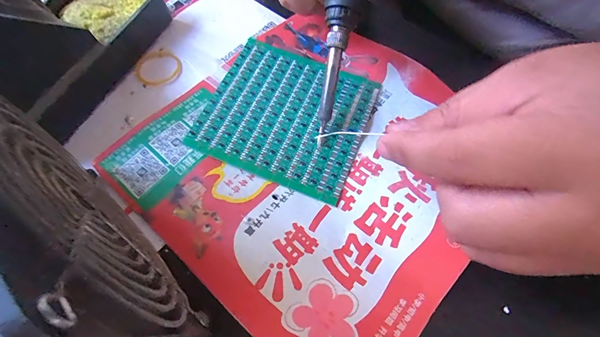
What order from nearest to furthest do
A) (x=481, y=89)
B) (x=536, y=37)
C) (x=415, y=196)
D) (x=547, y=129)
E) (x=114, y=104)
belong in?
(x=547, y=129) → (x=481, y=89) → (x=415, y=196) → (x=114, y=104) → (x=536, y=37)

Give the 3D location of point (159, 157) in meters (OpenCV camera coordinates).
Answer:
(-0.085, -0.007, 0.193)

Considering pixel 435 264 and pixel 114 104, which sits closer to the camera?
pixel 435 264

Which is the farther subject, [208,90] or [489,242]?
[208,90]

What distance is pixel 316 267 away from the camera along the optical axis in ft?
0.543

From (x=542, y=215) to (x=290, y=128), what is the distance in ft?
0.445

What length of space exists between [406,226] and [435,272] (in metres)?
0.027

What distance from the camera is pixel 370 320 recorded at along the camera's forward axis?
0.516 ft

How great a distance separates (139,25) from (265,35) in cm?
8.9

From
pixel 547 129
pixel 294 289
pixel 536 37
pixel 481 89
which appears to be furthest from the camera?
pixel 536 37

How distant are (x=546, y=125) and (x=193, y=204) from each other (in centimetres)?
16.6

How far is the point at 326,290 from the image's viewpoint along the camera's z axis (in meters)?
0.162

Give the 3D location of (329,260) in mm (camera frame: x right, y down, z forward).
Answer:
(16, 49, 168)

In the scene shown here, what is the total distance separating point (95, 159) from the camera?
0.626ft

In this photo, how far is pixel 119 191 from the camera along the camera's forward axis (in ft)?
0.600

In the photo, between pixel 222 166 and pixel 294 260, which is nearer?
pixel 294 260

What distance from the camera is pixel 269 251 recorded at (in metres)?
0.166

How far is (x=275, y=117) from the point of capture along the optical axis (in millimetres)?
205

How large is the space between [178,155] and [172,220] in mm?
40

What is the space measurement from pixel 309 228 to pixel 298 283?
29 mm

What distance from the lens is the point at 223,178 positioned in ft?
0.615

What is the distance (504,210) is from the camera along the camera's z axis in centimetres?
11.4

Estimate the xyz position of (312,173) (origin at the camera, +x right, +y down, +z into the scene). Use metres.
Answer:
(0.008, 0.003, 0.190)
